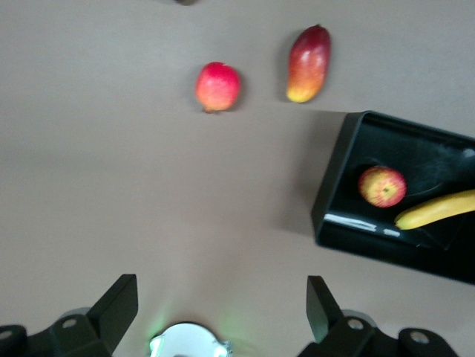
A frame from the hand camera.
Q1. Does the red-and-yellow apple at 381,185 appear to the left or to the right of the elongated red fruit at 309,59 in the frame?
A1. right

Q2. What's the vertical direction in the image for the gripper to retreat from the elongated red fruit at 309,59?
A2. down

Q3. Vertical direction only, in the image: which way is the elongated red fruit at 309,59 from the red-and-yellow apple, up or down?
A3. up

